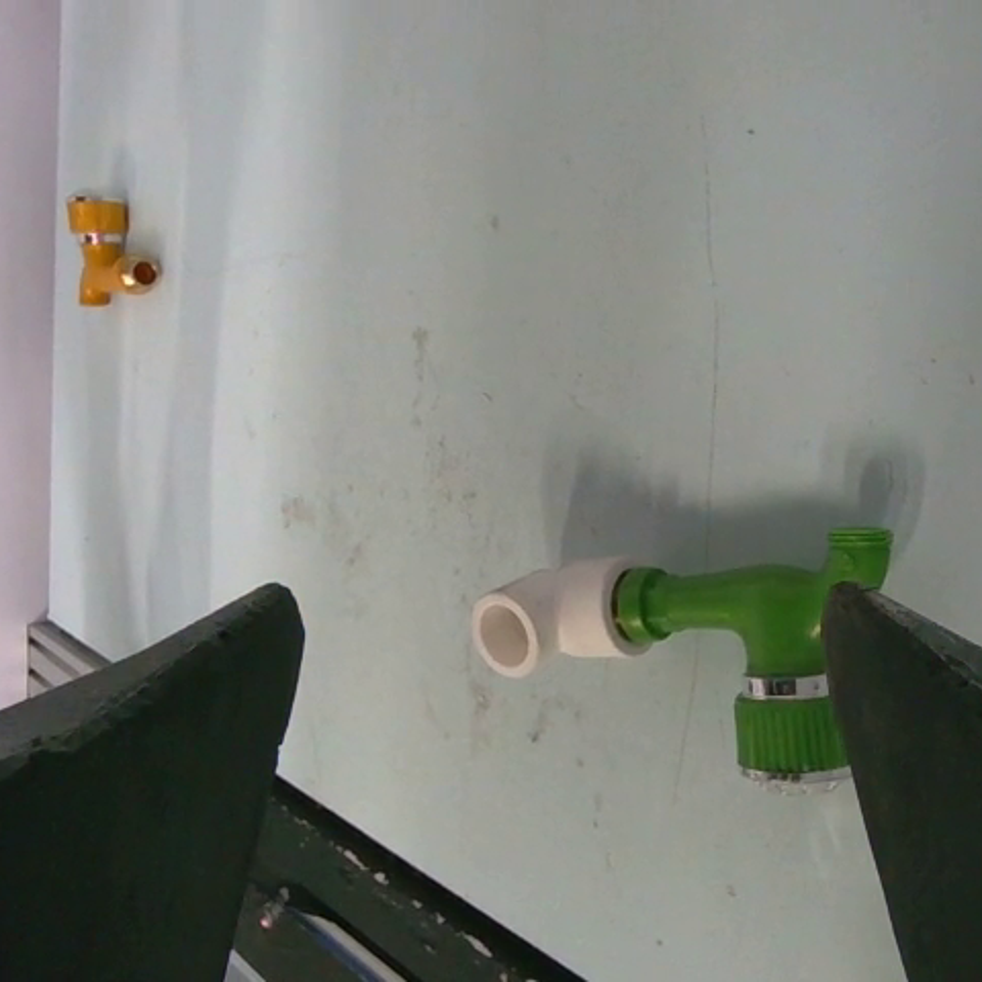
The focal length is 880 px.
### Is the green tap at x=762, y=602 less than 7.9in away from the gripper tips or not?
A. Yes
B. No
A. Yes

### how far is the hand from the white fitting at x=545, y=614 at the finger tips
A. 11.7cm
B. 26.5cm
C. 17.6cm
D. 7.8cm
C. 17.6cm

